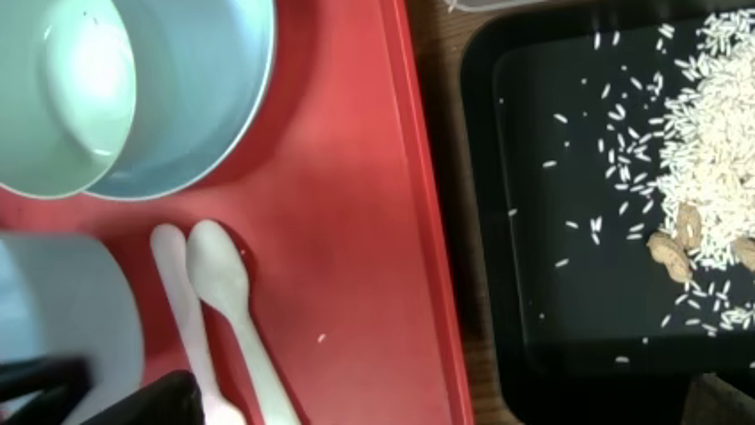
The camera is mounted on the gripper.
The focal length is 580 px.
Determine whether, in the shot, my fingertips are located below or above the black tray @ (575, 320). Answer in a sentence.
The fingertips appear below the black tray @ (575, 320) in the shot.
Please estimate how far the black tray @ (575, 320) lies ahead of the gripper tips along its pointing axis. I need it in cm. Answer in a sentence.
The approach-axis offset between the TCP and the black tray @ (575, 320) is 16.3 cm.
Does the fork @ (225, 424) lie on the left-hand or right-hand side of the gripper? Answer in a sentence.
Horizontally, the fork @ (225, 424) is offset from the gripper to the left.
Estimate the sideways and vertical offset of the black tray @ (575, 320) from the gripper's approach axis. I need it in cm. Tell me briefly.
The gripper should go 6.6 cm right and 10.8 cm down.
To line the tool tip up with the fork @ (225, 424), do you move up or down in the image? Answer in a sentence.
Seen from the hand camera, aiming at the fork @ (225, 424) calls for a shift down.
